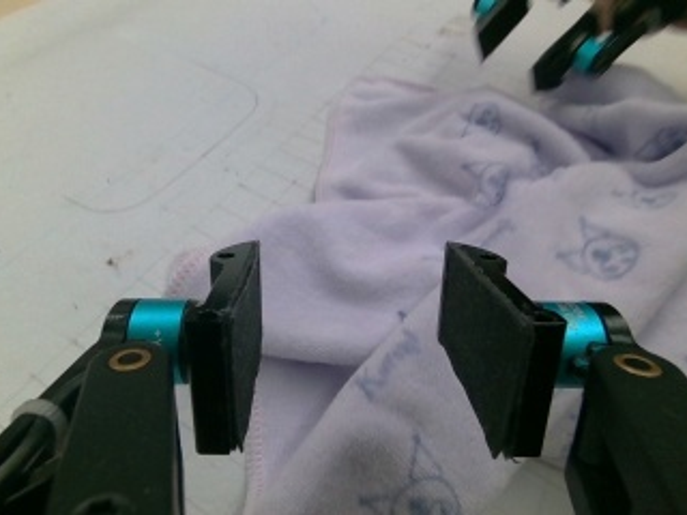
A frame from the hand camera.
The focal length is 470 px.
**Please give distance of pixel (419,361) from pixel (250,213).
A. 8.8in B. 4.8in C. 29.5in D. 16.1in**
B

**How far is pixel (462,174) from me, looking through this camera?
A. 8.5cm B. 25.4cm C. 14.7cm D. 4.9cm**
B

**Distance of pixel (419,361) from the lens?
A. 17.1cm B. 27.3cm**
A

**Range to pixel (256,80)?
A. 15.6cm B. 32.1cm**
B

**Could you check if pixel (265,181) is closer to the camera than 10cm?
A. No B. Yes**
A

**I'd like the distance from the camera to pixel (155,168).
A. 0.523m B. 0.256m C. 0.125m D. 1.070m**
B

